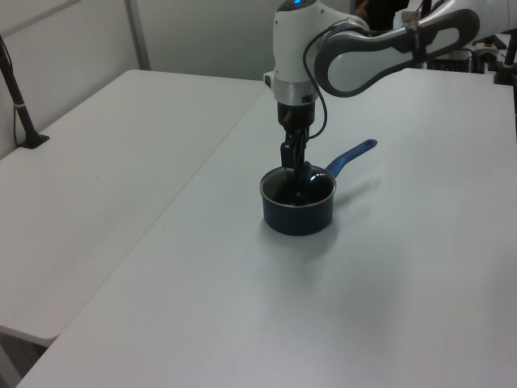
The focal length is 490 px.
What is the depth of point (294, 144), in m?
0.983
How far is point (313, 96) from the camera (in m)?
0.925
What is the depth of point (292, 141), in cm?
97.2
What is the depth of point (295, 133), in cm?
96.8
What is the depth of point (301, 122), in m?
0.954
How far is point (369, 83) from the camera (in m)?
0.805
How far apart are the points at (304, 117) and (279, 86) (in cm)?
8.0
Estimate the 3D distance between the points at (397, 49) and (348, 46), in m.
0.076
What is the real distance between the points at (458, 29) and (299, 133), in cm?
35.0
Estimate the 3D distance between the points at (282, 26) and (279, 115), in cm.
18.3
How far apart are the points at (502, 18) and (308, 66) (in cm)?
31.8
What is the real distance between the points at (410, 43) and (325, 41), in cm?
13.7
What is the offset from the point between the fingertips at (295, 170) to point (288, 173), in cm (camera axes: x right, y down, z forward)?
-1.7, 0.7, -4.3
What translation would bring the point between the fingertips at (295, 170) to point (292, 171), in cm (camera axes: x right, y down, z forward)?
-1.0, 0.4, -4.8
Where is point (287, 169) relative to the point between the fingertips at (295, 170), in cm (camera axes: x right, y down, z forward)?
-1.9, -0.1, -4.8
